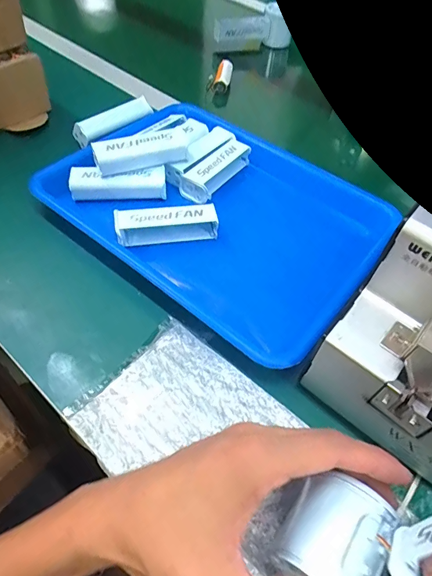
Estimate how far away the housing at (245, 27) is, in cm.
69.1
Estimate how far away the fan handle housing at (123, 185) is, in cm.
42.6
